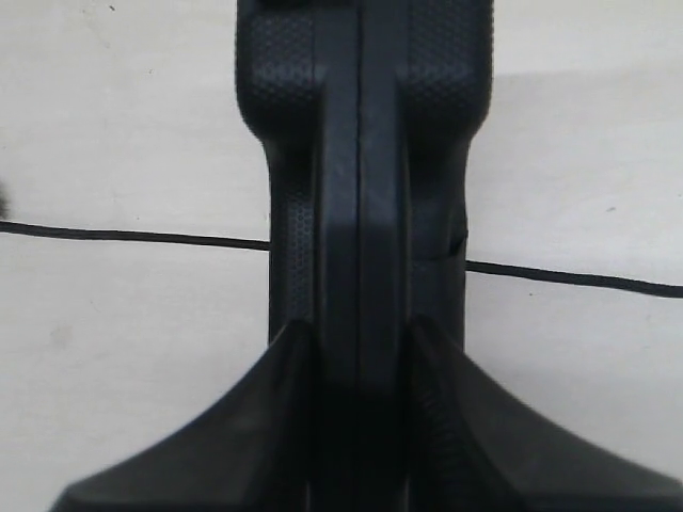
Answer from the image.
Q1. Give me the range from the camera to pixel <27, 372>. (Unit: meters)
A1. 0.369 metres.

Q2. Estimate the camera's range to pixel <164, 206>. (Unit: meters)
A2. I'd say 0.359 metres.

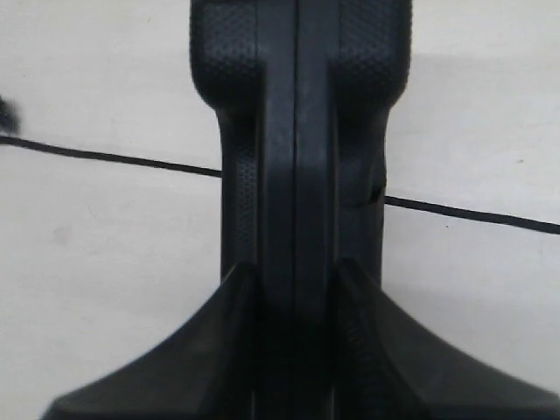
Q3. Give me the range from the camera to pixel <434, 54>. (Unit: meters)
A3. 0.325 metres.

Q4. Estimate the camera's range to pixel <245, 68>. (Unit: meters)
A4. I'd say 0.111 metres.

